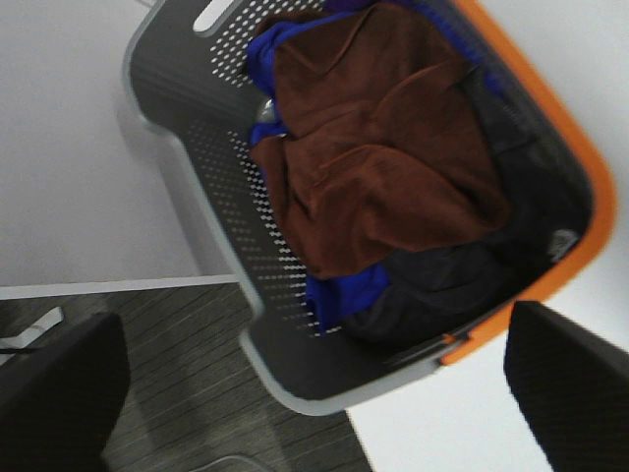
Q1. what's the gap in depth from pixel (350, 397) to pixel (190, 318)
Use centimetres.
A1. 123.7

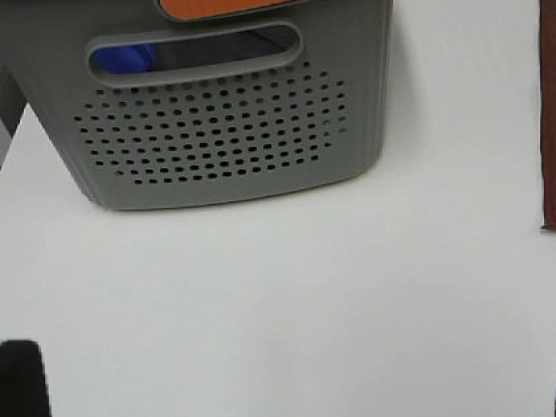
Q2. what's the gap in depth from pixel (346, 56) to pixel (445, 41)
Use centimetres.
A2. 19.4

